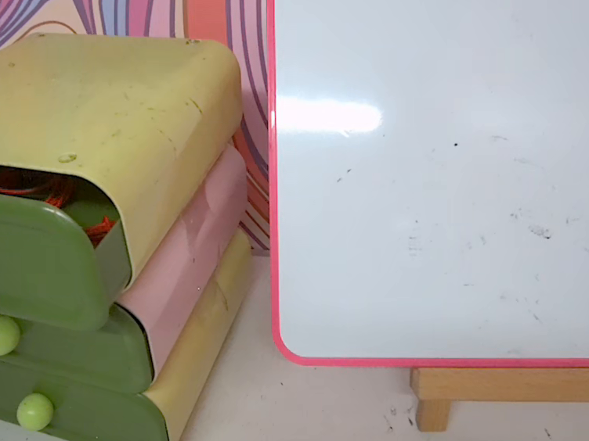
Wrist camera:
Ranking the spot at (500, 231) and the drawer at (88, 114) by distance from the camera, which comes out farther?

spot at (500, 231)

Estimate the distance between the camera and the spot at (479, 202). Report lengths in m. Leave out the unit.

0.383

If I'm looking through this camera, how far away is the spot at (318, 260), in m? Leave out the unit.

0.379

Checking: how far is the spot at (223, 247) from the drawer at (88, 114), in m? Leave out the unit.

0.152

